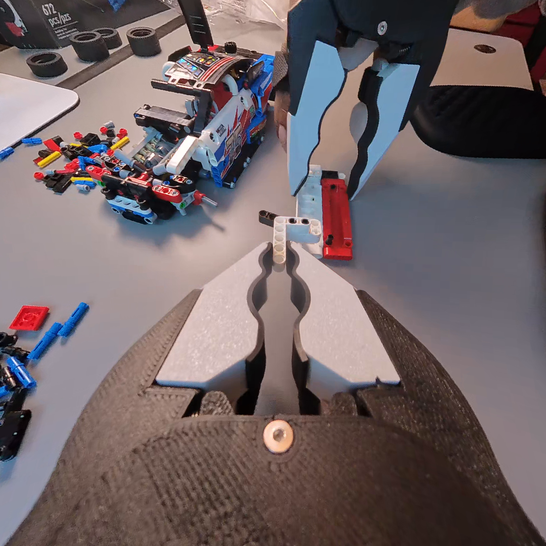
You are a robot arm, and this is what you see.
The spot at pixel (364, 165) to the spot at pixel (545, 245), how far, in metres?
0.175 metres

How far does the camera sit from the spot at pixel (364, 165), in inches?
7.8 inches

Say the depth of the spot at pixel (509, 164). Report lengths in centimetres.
26.0 centimetres

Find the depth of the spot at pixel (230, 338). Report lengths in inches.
3.0 inches

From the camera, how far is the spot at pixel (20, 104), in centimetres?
30.1 centimetres

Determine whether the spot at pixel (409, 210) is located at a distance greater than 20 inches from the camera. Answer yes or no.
no

